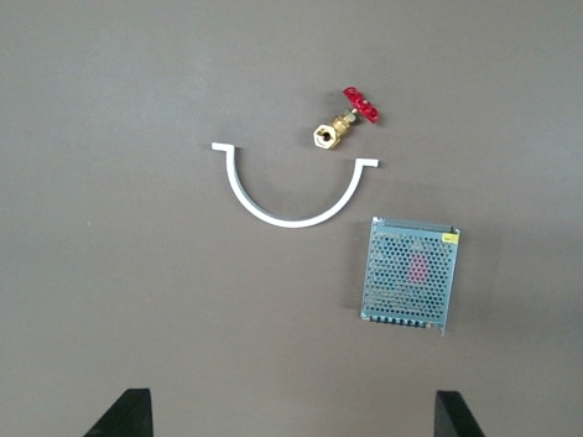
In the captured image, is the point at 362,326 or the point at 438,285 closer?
the point at 438,285

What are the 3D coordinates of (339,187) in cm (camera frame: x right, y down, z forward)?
(6.0, -3.8, 58.9)

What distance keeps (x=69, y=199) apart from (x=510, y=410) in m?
0.630

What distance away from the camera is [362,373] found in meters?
0.611

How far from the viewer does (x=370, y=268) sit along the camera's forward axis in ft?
1.876

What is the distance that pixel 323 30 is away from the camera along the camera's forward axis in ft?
1.873

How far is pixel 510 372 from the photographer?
0.589 meters

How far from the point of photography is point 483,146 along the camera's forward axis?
1.848ft

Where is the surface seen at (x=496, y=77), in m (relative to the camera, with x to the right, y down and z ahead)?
(0.242, -0.166, 0.553)

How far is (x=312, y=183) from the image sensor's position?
59.2cm

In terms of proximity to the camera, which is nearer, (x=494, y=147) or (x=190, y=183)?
(x=494, y=147)

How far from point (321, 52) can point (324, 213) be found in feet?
0.626

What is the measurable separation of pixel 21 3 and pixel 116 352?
0.451 m

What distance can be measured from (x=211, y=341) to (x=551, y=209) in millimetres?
459

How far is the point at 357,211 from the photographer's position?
589 millimetres

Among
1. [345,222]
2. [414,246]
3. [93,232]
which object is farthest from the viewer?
[93,232]

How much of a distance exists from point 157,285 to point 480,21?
0.510 meters

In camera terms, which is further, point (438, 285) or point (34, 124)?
point (34, 124)

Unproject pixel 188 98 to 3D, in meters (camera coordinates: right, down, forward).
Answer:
(-0.124, -0.146, 0.599)

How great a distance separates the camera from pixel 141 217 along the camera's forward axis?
623mm

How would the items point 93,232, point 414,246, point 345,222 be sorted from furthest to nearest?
point 93,232 → point 345,222 → point 414,246

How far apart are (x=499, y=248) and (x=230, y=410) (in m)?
0.408

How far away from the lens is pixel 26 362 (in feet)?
2.178
